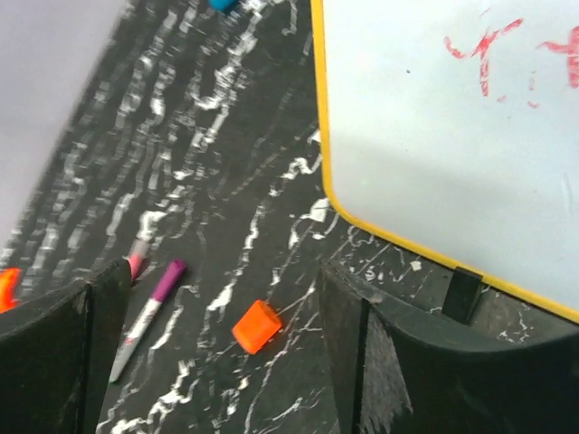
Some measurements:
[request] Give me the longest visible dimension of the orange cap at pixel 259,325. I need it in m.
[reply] 0.035 m
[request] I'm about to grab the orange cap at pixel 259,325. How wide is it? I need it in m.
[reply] 0.025 m
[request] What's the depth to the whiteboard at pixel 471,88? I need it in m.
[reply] 0.156 m
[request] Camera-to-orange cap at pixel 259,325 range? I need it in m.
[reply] 0.287 m
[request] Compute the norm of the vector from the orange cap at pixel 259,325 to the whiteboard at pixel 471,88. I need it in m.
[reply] 0.200 m
